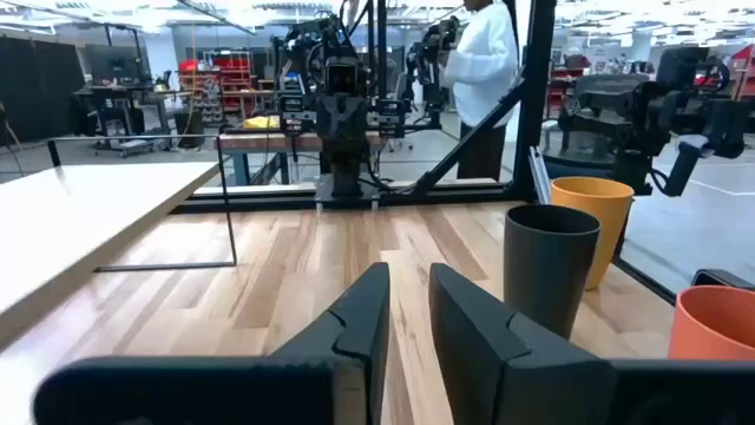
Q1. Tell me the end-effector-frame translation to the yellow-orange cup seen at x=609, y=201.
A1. right 237 millimetres; down 70 millimetres; forward 296 millimetres

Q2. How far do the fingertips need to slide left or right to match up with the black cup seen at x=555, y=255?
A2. right 130 millimetres

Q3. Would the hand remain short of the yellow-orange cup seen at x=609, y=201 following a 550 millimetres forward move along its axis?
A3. no

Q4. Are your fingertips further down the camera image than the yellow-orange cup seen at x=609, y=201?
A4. yes

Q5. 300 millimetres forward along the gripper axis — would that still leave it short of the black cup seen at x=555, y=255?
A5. no

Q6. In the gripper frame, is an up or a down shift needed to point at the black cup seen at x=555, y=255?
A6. down

